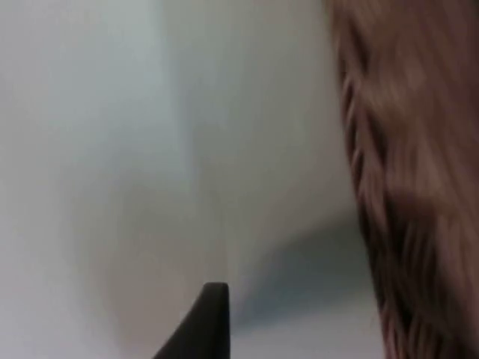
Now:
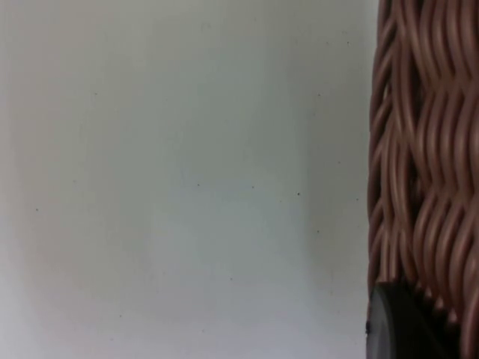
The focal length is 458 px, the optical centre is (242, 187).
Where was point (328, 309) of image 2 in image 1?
out of view
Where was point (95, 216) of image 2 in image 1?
out of view
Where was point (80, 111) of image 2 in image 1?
out of view
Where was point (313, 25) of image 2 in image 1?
out of view
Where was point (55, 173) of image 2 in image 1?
out of view
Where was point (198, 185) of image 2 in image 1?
out of view
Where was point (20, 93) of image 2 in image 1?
out of view
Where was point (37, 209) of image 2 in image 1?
out of view
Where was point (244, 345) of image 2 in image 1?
out of view
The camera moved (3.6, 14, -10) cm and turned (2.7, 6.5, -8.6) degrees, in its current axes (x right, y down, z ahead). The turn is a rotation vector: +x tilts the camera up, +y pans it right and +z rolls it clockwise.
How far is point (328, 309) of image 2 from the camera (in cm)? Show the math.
In image 1: out of view, so can't triangulate
Estimated depth: about 28.7 cm
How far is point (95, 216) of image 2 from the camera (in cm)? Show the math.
In image 1: out of view, so can't triangulate
Estimated depth: about 22.6 cm
